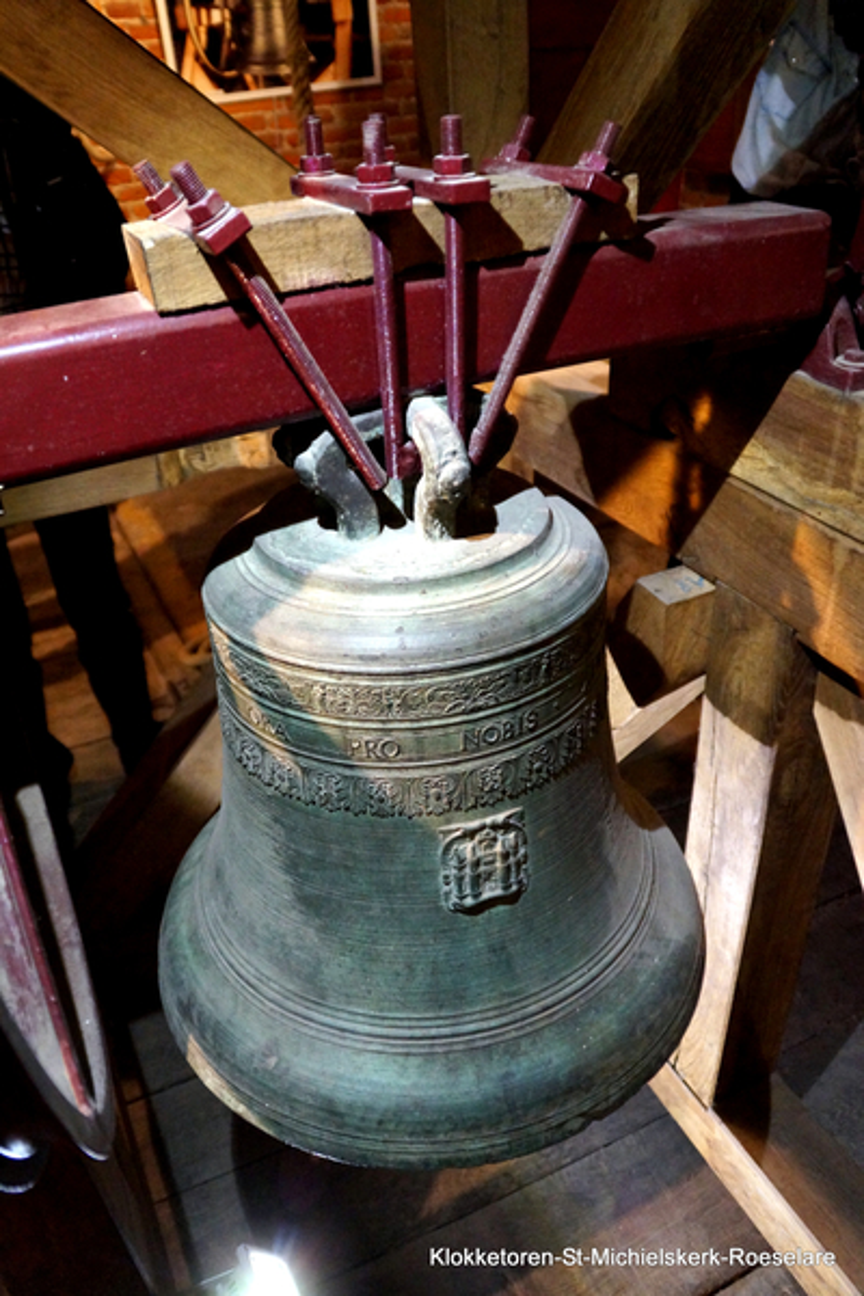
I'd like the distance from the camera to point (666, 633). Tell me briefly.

Seen from the camera, point (666, 633) lies at a depth of 1.59 metres.

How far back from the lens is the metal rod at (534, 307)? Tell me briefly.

The metal rod at (534, 307) lies at roughly 1.12 metres from the camera.

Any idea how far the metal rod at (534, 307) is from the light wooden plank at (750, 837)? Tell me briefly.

The metal rod at (534, 307) and the light wooden plank at (750, 837) are 0.78 metres apart.

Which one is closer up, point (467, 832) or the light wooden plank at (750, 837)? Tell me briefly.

Of point (467, 832) and the light wooden plank at (750, 837), the camera is closer to point (467, 832).

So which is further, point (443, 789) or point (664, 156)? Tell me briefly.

Of point (443, 789) and point (664, 156), the camera is farther from point (664, 156).

